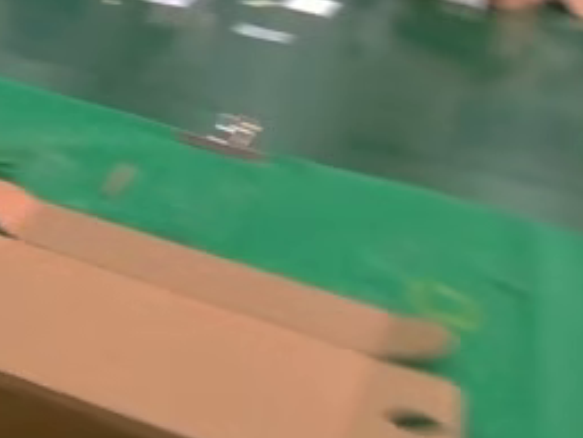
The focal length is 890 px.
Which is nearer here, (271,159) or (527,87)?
(271,159)

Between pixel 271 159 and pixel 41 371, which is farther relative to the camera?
pixel 271 159

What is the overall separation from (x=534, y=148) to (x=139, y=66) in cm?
126.3

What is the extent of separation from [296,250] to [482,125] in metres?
2.40

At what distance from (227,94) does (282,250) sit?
2.25m

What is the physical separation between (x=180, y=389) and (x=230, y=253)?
194mm

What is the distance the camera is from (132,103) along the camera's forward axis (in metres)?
2.64

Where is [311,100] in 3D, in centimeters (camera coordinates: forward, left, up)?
(287.2, -6.2, 38.1)

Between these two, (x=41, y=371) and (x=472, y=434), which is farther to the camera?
(x=472, y=434)

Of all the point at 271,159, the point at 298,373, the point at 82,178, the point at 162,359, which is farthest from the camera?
the point at 271,159

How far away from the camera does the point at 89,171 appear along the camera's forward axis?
2.113ft

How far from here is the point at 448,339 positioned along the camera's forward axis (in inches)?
21.13

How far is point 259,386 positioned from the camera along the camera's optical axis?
1.410 ft

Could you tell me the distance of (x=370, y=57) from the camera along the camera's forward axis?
10.770ft

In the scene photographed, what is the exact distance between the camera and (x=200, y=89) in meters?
2.80

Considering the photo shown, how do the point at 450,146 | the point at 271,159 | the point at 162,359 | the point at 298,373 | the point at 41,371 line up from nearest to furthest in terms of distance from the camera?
1. the point at 41,371
2. the point at 162,359
3. the point at 298,373
4. the point at 271,159
5. the point at 450,146

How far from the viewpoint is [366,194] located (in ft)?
2.28

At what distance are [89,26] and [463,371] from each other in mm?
2809

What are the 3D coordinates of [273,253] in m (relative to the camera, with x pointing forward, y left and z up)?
(0.598, 0.013, -0.021)

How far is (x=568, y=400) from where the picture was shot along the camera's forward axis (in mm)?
524

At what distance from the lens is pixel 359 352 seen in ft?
1.70

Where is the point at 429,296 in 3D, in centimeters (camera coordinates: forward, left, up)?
(59.1, -8.6, -4.7)

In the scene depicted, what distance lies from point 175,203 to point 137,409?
277mm
